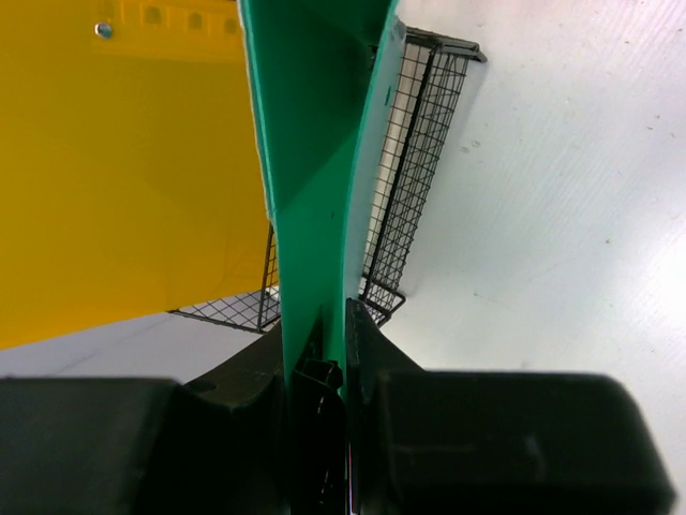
Q: Need depth of point (43,279) from the camera. (Unit: cm) Number only.
A: 27.3
Q: In the actual world, point (480,45) is how far from point (43,279) (cm)? Number only.
A: 36.4
Q: Which lies at a shorter distance from the camera: point (592,173) or point (217,72)?
A: point (217,72)
